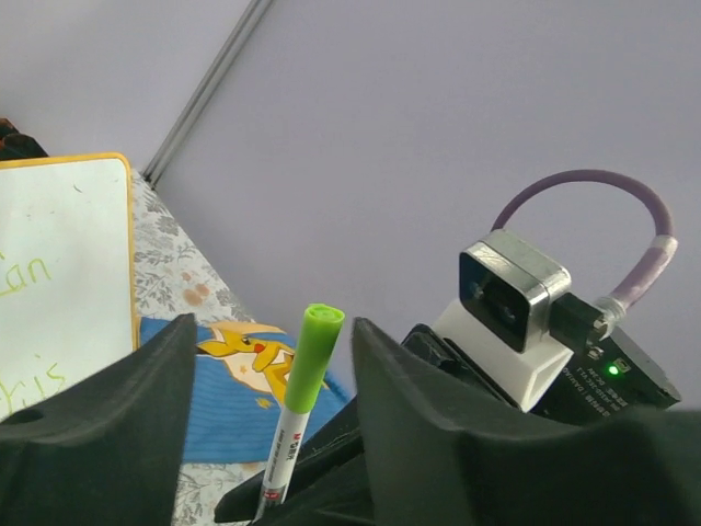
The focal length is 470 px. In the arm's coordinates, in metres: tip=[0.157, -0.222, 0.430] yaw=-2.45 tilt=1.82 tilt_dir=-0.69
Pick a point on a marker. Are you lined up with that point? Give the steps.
Marker: pixel (321, 326)
Going straight down, the gripper lands at: (276, 327)
Gap right in the image ≈ 0.007 m
Gap up in the image ≈ -0.006 m
Image right, in the arm's axes = (cos(yaw), sin(yaw)) = (cos(-2.45), sin(-2.45)) = (-0.770, -0.638)
Image up, in the arm's axes = (-sin(yaw), cos(yaw)) = (0.638, -0.770)
Move = gap right * image right + gap up * image up = 0.007 * (-0.770, -0.638) + (-0.006) * (0.638, -0.770) = (-0.009, 0.000) m
Goal = tip + move = (0.157, -0.222) + (-0.009, 0.000) = (0.148, -0.222) m
Length of the move = sqrt((-0.009)^2 + 0.000^2) = 0.009 m
Lined up (within 0.02 m)? 0.009 < 0.02, so yes
